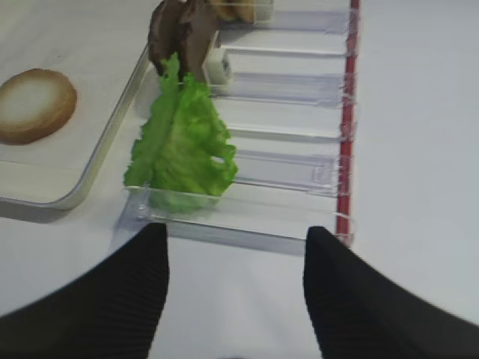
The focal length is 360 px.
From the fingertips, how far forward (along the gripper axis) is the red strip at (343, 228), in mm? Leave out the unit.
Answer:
147
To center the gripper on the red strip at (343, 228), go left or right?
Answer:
right
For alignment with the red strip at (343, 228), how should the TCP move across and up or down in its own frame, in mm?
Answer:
82 right and 83 down
